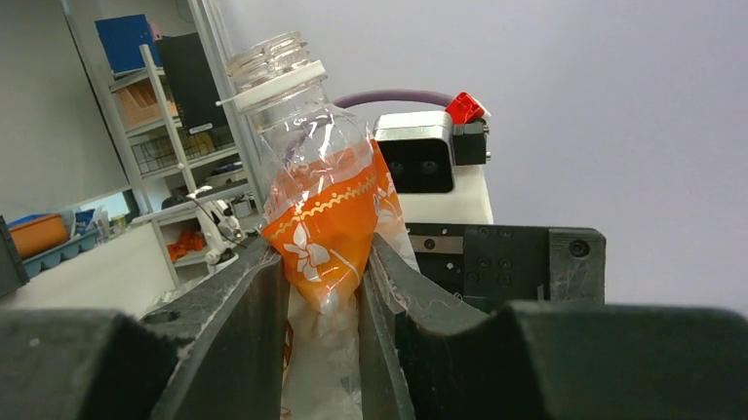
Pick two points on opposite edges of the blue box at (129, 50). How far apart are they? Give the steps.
True span ≈ 38.2 cm
Opposite edges: (121, 16), (135, 70)
Apparent span = √((135 − 121)² + (70 − 16)²) = 56 px
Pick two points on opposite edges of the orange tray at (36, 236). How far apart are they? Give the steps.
True span ≈ 16.2 cm
Opposite edges: (34, 221), (46, 250)
Apparent span = √((46 − 34)² + (250 − 221)²) = 31 px
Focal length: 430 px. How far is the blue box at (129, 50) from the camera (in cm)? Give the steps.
Depth = focal length × true span ÷ apparent span = 430 × 38.2 ÷ 56 = 293.3 cm
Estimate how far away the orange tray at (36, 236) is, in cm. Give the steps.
Depth = focal length × true span ÷ apparent span = 430 × 16.2 ÷ 31 = 224.7 cm
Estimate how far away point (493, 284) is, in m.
0.21
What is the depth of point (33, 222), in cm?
218.8
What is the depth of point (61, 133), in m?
2.90
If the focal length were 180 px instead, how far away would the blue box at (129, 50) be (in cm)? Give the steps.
Depth = focal length × true span ÷ apparent span = 180 × 38.2 ÷ 56 = 122.8 cm
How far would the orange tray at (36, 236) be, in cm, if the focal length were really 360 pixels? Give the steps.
Depth = focal length × true span ÷ apparent span = 360 × 16.2 ÷ 31 = 188.1 cm
